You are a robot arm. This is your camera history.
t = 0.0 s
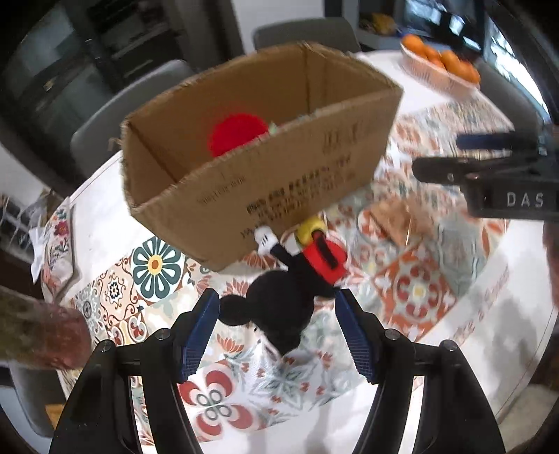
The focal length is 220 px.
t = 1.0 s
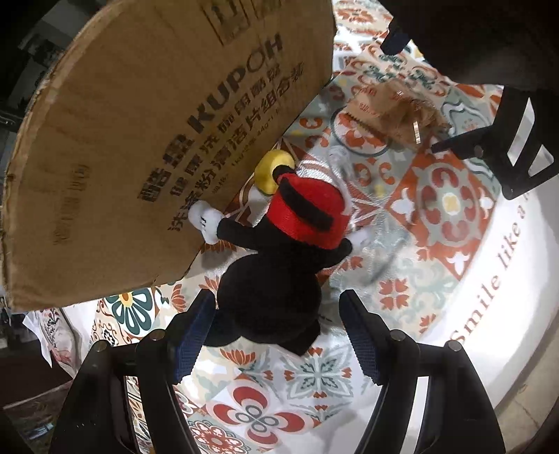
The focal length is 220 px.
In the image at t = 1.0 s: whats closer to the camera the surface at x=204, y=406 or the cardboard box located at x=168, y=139 I'd say the cardboard box located at x=168, y=139.
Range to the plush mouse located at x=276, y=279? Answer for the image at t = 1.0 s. Roughly 10.9 cm from the viewpoint.
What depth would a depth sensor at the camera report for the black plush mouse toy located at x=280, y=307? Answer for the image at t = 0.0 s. Its depth is about 17.5 cm.
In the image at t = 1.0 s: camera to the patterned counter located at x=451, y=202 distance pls Around 13.6 cm.
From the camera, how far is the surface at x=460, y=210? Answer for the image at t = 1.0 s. The depth is 13.4 cm.
